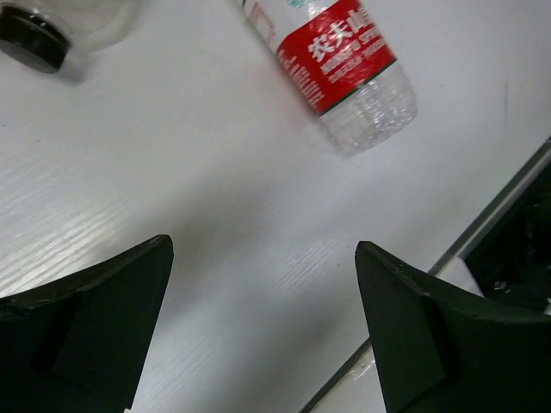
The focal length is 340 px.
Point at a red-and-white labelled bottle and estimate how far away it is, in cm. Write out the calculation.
Location: (344, 64)
Opposite edges: (293, 82), (375, 24)
Apparent size = √((375 - 293)² + (82 - 24)²) = 100 px
Physical size ≈ 6.2 cm
Depth = focal length · physical size / apparent size = 340 · 6.2 / 100 = 21.1 cm
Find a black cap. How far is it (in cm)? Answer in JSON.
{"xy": [34, 39], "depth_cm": 16.3}
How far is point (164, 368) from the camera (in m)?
0.205
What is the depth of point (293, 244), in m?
0.243
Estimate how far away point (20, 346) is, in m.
0.063
